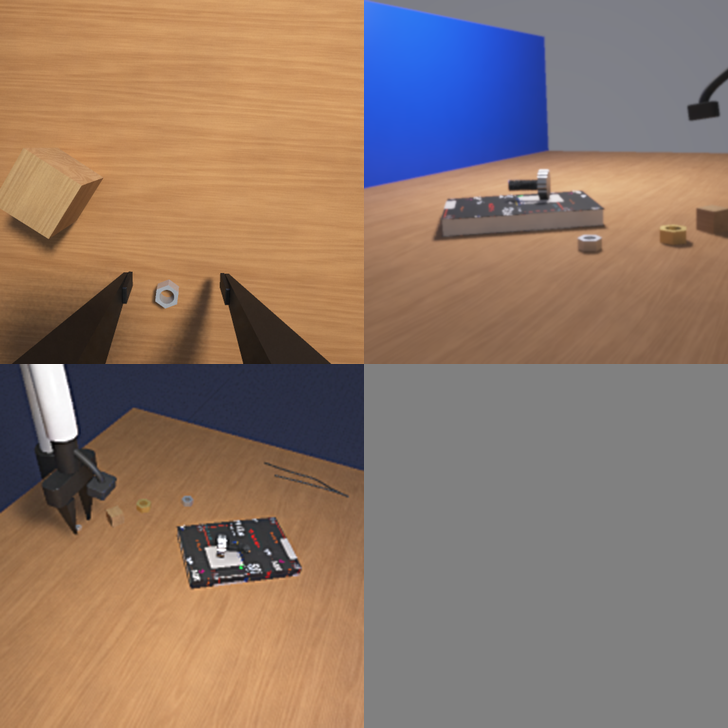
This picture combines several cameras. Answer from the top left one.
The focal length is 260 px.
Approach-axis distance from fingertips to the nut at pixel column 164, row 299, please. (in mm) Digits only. 15
